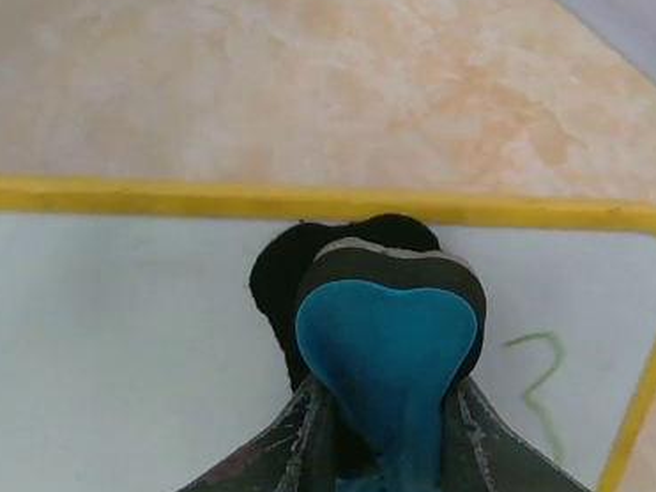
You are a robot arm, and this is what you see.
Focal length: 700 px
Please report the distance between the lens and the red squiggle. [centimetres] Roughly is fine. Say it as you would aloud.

not in frame

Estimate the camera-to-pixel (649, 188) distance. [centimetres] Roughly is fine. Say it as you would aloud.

thirty-seven centimetres

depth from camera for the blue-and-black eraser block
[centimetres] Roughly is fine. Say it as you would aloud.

twelve centimetres

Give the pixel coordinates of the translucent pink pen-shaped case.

not visible

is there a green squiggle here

yes

